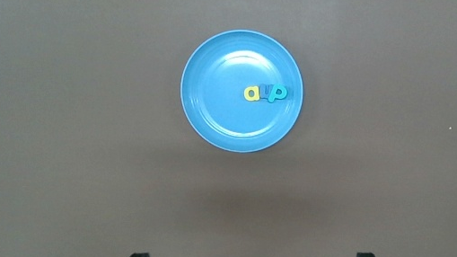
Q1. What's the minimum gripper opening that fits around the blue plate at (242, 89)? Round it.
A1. about 19 cm

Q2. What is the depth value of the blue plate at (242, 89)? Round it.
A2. about 58 cm

